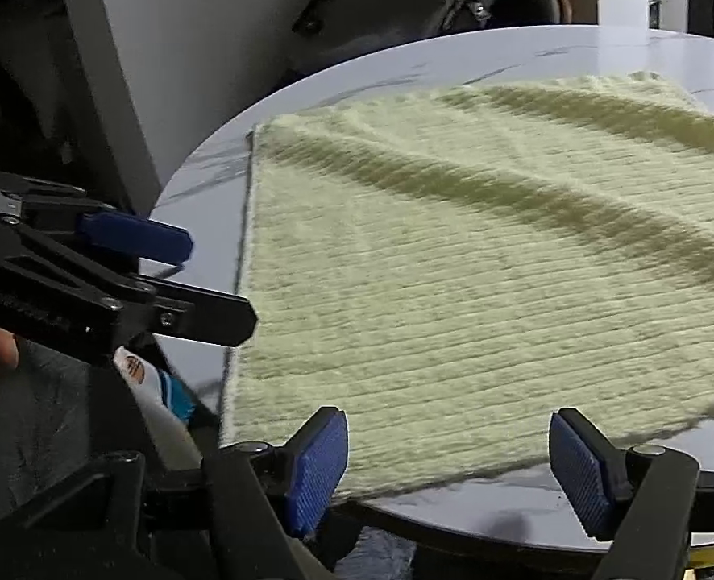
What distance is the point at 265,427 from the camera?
206 mm

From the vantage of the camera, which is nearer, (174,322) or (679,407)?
(679,407)

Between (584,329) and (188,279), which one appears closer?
(584,329)

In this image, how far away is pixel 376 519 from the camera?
17.3 centimetres

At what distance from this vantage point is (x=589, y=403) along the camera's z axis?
0.606 ft

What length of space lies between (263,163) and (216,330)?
0.196 meters

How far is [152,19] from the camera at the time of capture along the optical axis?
0.860m

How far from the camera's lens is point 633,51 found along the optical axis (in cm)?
47.0

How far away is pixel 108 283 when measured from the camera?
0.595 ft

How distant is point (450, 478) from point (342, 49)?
85.2 cm

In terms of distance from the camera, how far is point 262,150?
39.7 centimetres

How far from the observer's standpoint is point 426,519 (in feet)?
0.543

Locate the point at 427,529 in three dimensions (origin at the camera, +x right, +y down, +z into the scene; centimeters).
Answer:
(1.9, 7.1, 16.5)

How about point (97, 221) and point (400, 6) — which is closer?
point (97, 221)

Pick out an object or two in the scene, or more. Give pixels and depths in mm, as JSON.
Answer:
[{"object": "pale green waffle-weave towel", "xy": [541, 250], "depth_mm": 254}]

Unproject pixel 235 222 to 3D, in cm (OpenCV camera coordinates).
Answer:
(-6.9, -3.7, 33.3)

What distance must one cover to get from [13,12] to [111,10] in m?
1.239

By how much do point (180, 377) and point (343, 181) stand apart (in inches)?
6.16
